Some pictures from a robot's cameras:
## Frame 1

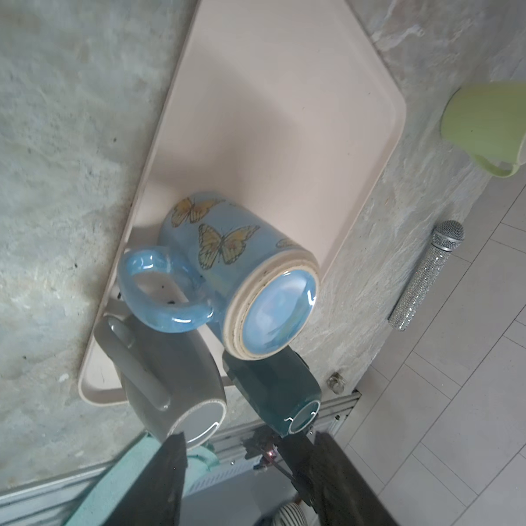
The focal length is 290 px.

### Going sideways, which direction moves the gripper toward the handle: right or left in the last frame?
Left

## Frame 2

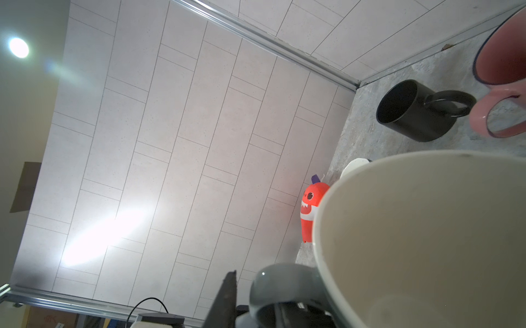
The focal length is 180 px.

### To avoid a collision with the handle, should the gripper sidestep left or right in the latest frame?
Left

